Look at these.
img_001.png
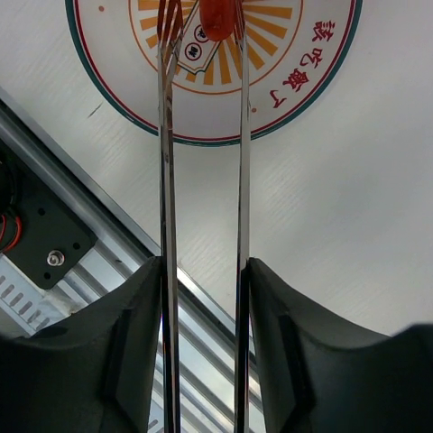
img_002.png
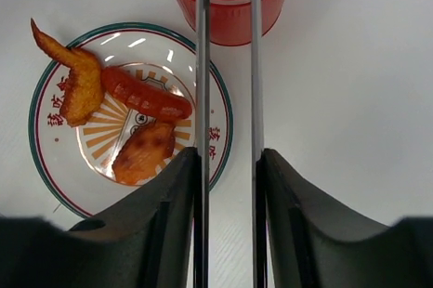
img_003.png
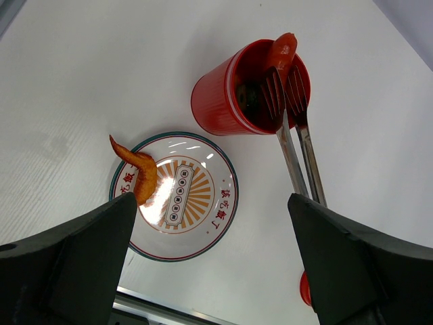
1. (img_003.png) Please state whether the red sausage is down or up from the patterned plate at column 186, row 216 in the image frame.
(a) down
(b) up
(b) up
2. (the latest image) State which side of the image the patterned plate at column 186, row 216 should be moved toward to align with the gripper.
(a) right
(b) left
(a) right
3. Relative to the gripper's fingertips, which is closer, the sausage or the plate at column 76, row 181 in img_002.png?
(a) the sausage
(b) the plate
(a) the sausage
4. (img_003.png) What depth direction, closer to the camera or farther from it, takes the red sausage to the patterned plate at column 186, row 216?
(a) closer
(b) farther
(b) farther
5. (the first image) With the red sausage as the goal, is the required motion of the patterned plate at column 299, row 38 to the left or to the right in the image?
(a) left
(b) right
(a) left
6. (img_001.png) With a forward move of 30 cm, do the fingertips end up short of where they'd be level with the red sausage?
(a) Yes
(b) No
(b) No
